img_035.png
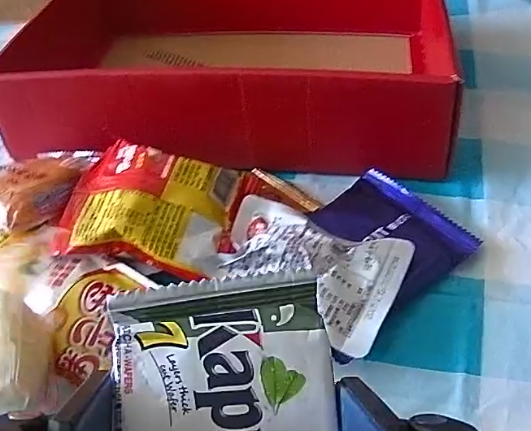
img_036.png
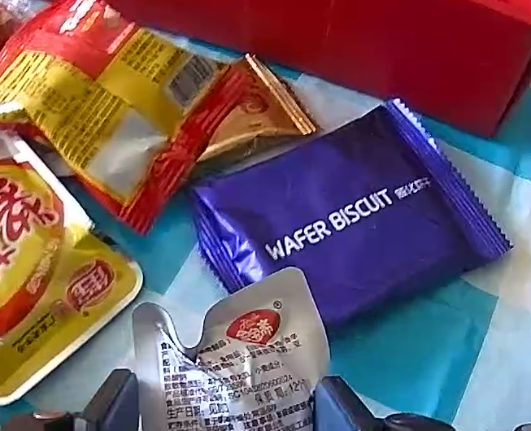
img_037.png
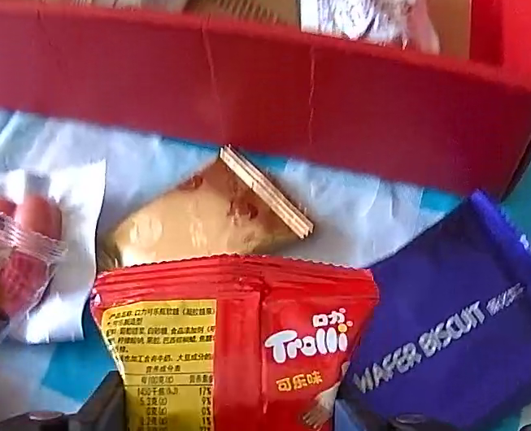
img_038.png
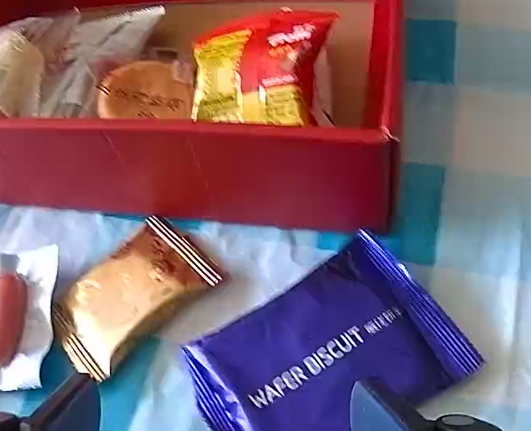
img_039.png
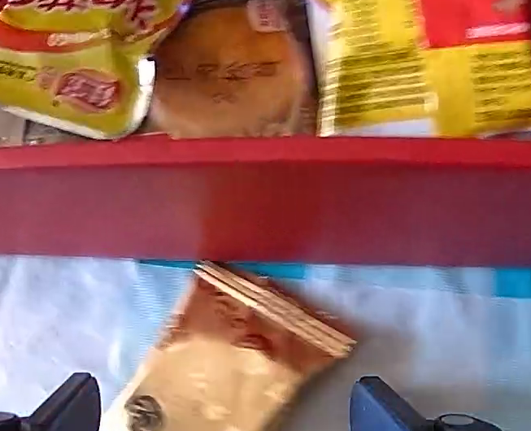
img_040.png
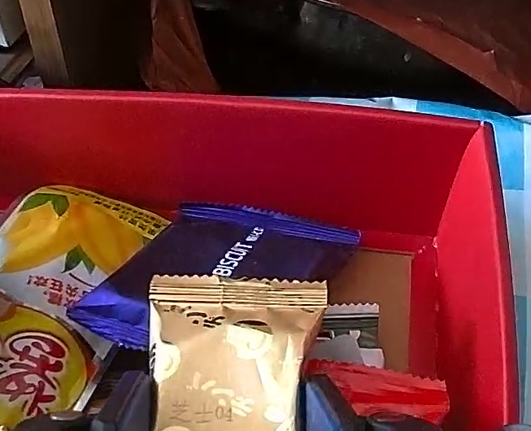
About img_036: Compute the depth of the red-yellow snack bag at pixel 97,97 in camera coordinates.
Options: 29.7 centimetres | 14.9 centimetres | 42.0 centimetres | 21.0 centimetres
21.0 centimetres
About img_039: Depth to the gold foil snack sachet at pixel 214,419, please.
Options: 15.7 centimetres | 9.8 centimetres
15.7 centimetres
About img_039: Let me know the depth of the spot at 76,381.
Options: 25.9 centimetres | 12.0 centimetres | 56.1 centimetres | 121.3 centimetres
12.0 centimetres
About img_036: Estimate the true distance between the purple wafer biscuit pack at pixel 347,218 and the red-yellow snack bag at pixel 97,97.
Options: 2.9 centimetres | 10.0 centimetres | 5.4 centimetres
10.0 centimetres
